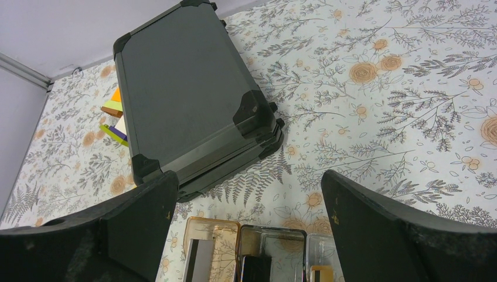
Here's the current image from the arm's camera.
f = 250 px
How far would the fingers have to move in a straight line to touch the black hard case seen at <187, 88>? ~10.4 in.
